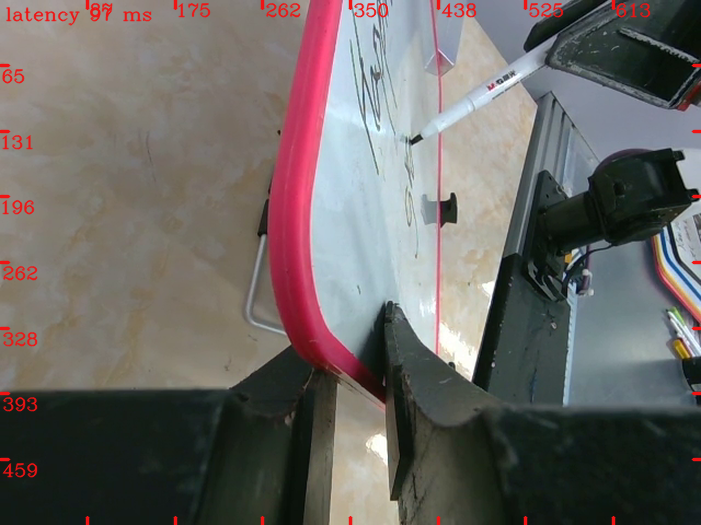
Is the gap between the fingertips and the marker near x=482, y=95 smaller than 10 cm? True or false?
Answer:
False.
